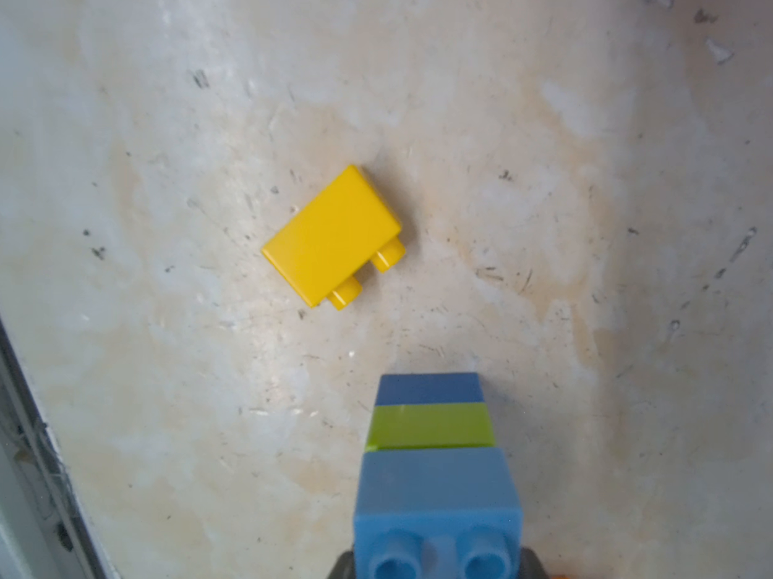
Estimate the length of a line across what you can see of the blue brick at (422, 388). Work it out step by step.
True size ≈ 3.0 cm
Edge pixels: (378, 390), (480, 387)
Apparent size = sqrt((480 - 378)^2 + (390 - 387)^2) = 102 px
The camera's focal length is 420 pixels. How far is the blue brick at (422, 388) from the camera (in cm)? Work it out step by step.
Depth = focal length * true size / apparent size = 420 * 3.0 / 102 = 12.4 cm
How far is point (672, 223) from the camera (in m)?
0.120
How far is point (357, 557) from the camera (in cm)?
8.0
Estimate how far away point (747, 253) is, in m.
0.123
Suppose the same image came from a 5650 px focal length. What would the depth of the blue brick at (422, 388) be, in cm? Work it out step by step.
Depth = focal length * true size / apparent size = 5650 * 3.0 / 102 = 166.2 cm
